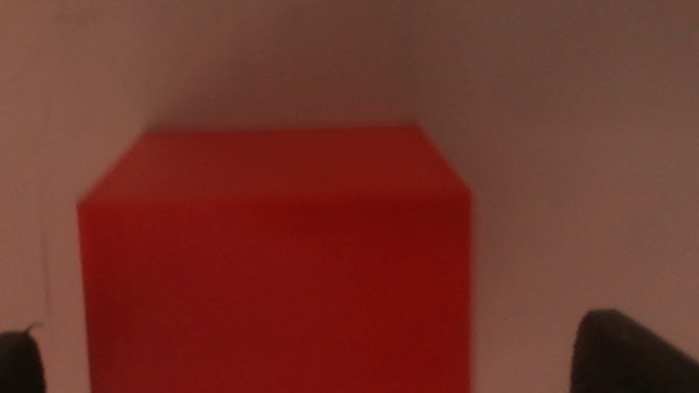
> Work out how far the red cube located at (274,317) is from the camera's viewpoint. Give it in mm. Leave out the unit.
115
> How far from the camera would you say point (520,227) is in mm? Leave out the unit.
158
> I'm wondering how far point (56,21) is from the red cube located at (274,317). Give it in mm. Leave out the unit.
69
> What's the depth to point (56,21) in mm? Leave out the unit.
146
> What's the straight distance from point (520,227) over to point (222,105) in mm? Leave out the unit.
58
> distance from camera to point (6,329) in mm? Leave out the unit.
160
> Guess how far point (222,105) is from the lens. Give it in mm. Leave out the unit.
151
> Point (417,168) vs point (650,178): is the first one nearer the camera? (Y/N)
Y.
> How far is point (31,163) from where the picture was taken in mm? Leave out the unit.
152
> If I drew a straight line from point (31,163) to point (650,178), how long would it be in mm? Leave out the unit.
110
